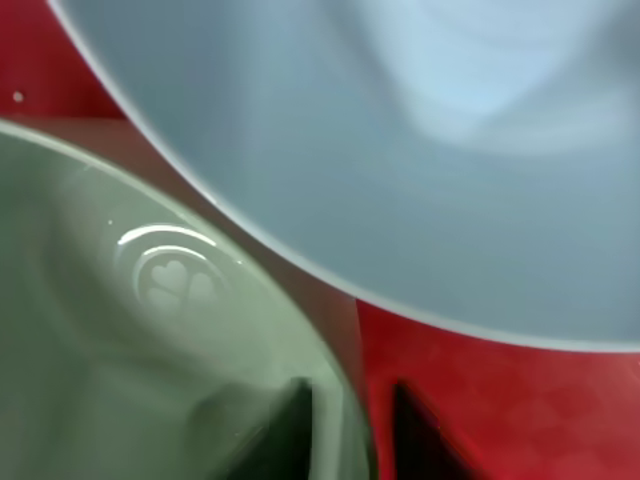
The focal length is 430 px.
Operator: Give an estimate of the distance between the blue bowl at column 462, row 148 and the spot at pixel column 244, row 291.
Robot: approximately 0.061 m
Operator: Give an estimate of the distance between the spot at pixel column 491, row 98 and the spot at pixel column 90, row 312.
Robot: approximately 0.111 m
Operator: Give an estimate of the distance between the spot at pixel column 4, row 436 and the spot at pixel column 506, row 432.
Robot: approximately 0.130 m
